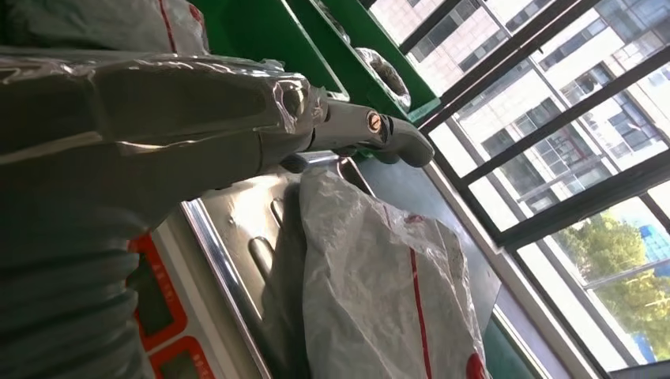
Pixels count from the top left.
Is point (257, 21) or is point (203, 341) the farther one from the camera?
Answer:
Point (257, 21).
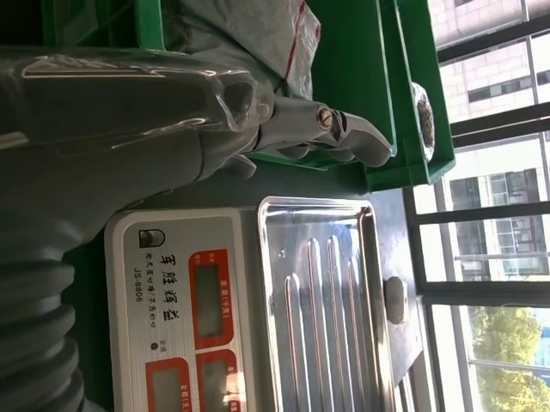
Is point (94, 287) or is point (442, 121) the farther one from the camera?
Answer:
Point (442, 121).
